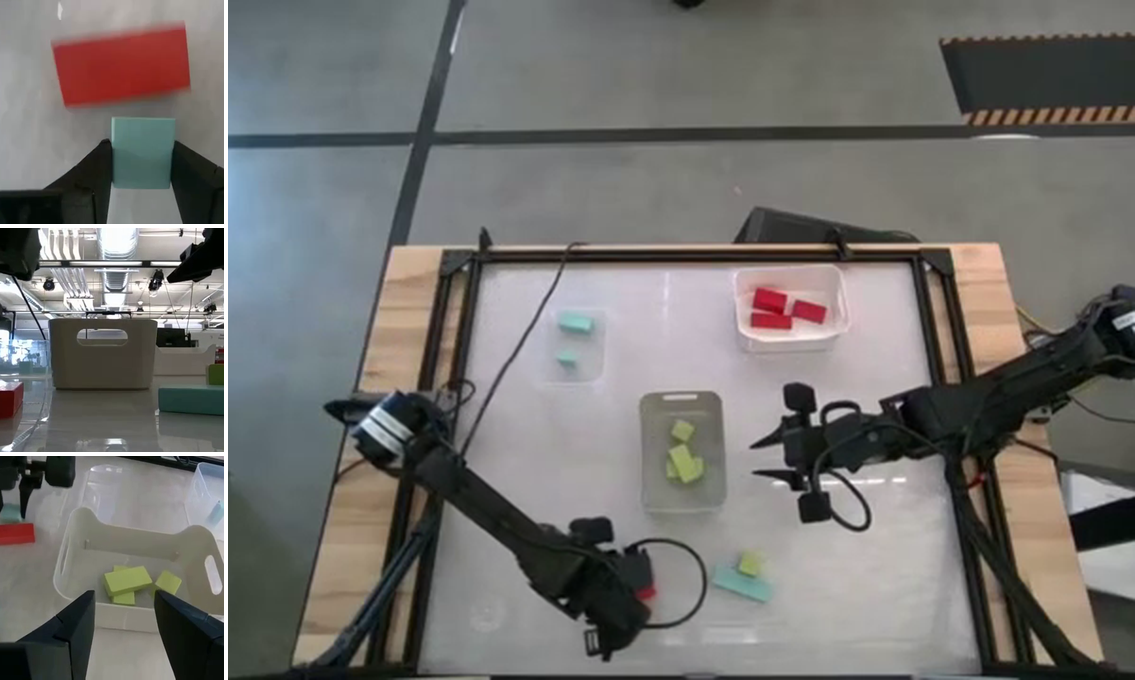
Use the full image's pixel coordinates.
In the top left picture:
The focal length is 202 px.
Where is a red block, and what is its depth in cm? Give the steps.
Location: (122, 65)
Endpoints: (58, 76), (188, 56)
Apparent size = √((188 − 58)² + (76 − 56)²) = 132 px
Actual size ≈ 6.0 cm
Distance = focal length × actual size / apparent size = 202 × 6.0 / 132 = 9.2 cm
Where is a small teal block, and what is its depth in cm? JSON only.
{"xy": [143, 152], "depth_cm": 9.7}
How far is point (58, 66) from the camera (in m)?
0.090
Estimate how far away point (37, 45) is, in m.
0.102
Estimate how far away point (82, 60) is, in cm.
9.0
